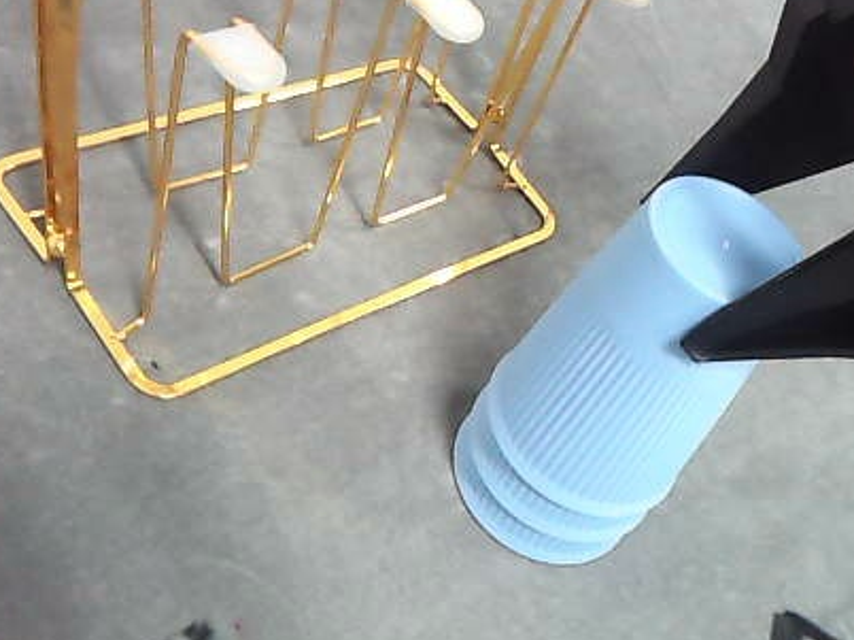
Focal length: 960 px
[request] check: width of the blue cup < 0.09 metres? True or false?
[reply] True
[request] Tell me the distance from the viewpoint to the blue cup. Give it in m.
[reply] It's about 0.327 metres away.
